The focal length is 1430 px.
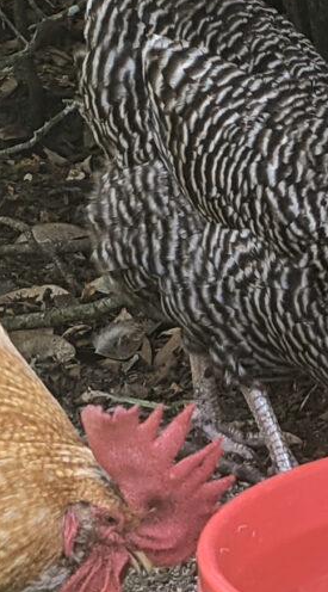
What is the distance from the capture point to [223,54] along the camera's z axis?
4.00m

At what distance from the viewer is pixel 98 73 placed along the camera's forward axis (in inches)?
166

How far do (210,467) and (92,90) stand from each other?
5.18ft

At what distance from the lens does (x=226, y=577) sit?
2720 millimetres

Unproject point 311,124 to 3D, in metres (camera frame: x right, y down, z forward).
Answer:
(0.39, -0.45, 3.77)

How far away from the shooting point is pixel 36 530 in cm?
303

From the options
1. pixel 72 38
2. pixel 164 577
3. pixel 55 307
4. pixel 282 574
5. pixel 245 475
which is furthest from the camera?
pixel 72 38

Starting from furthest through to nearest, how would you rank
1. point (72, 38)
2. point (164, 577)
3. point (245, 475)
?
point (72, 38) → point (245, 475) → point (164, 577)

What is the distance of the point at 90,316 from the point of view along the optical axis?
4.89m

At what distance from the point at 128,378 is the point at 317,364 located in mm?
1230

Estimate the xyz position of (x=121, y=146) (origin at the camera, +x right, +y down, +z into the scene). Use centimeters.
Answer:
(-13, -44, 422)

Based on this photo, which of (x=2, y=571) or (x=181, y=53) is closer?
(x=2, y=571)

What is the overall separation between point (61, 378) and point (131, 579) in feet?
4.37

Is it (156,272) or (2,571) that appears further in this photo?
(156,272)

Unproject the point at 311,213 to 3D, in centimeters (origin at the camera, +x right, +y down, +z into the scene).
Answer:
(37, -21, 361)

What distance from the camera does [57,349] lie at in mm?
4818

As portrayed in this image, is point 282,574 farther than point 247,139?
No

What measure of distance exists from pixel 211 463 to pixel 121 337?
6.14 feet

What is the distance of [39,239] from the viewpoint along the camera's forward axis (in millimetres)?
5332

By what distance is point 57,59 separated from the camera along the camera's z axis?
238 inches

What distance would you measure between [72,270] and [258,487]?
247 centimetres

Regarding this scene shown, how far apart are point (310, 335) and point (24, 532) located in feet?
3.21

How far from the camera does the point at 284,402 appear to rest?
4.57 metres
